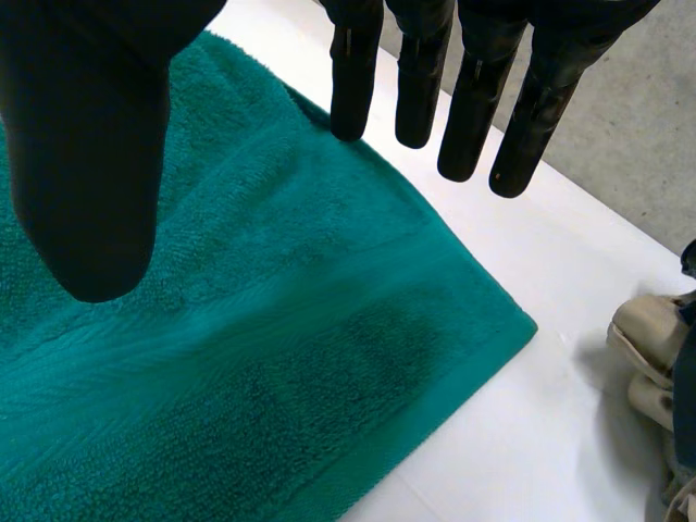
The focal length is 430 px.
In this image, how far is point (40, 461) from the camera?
13.4cm

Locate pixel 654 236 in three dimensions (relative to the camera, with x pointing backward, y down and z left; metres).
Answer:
(-0.557, -0.028, -0.407)

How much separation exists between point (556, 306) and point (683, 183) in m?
0.349

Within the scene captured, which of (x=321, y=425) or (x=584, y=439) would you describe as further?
(x=584, y=439)

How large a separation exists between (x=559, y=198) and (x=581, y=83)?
0.553 feet

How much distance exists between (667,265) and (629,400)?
12.26 inches

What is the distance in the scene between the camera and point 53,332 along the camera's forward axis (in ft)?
0.528

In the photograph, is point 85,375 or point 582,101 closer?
point 85,375

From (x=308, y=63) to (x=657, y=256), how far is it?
1.553 feet

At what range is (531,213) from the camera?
0.435 metres

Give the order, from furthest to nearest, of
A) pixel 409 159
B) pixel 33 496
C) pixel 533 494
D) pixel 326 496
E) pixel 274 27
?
pixel 274 27 → pixel 409 159 → pixel 533 494 → pixel 326 496 → pixel 33 496

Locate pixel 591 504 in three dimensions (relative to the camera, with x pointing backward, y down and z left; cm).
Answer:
(-20.7, 12.0, -12.0)

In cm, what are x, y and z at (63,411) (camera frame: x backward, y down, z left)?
(-14.6, 5.3, 9.7)

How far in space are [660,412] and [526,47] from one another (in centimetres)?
51.0

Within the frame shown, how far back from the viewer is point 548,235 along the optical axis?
41.2 centimetres

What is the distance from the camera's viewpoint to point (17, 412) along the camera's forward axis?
0.141 metres

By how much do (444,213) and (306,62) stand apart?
258 millimetres

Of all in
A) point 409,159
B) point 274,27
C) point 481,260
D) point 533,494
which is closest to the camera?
point 533,494

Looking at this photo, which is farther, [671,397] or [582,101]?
[582,101]

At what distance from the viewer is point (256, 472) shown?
0.512 feet

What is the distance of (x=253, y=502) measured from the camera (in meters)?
0.149

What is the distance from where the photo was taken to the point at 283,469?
160 mm

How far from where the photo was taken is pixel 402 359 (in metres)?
0.217
